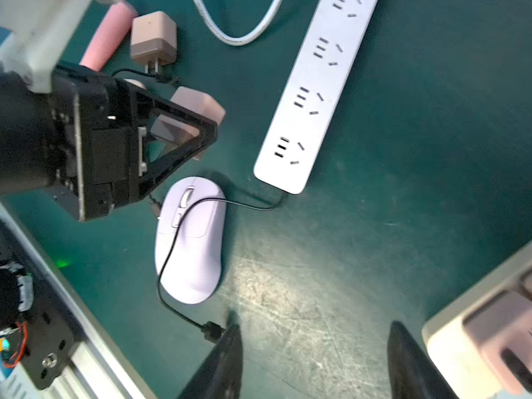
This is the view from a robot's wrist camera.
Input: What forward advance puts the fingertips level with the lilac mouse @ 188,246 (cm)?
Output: About 14 cm.
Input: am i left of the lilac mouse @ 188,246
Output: no
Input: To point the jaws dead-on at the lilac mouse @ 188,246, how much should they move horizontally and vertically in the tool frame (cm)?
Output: Left 11 cm, down 7 cm.
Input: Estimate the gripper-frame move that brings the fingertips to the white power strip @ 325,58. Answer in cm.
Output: Right 1 cm, up 6 cm, forward 20 cm.
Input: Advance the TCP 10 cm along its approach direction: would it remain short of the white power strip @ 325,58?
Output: yes
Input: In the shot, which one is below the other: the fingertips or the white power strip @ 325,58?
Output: The fingertips.
